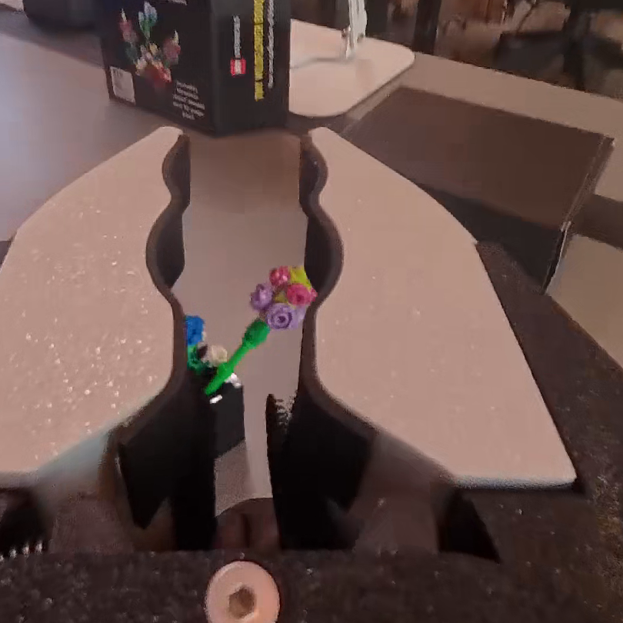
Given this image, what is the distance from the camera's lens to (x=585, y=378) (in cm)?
8.1

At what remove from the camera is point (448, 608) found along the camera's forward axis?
5.8 centimetres

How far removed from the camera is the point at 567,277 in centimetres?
33.0

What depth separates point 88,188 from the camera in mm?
101

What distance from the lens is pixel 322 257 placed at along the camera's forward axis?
0.100 m

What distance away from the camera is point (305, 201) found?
122 millimetres

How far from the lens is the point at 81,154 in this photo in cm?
39.0

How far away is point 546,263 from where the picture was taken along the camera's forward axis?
294 millimetres

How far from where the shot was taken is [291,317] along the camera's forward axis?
0.211 m
